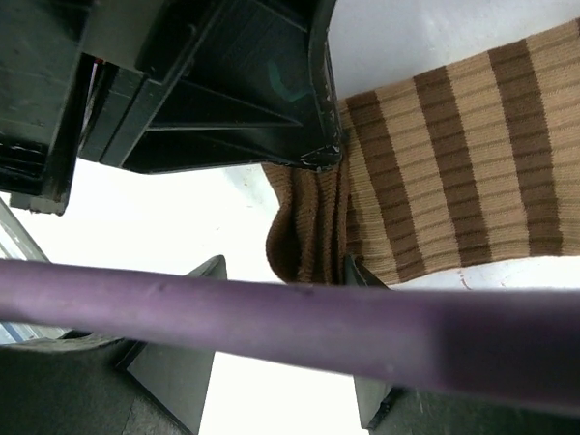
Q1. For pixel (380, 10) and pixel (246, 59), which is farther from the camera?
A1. Pixel (380, 10).

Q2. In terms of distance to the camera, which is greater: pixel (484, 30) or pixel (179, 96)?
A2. Pixel (484, 30).

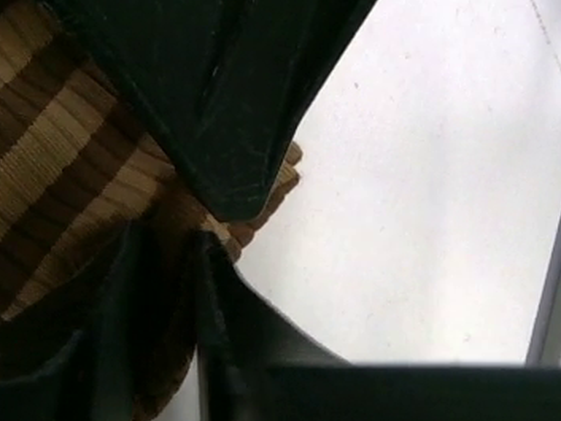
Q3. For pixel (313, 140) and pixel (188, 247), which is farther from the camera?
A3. Pixel (313, 140).

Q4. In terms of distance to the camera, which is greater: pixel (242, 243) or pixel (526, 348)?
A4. Pixel (526, 348).

